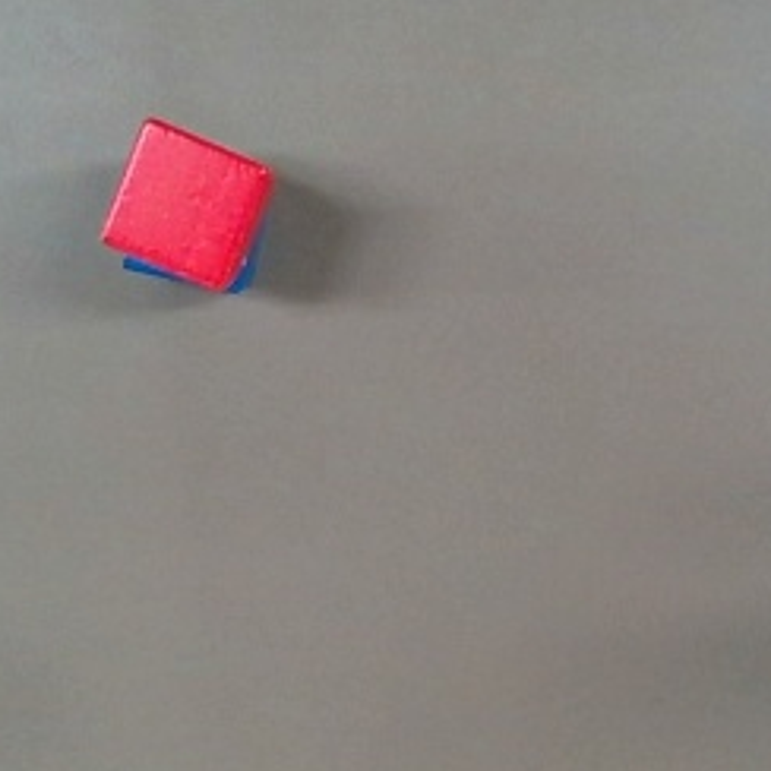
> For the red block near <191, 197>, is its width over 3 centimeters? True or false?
true
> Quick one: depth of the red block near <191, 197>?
The depth is 46.0 centimeters.
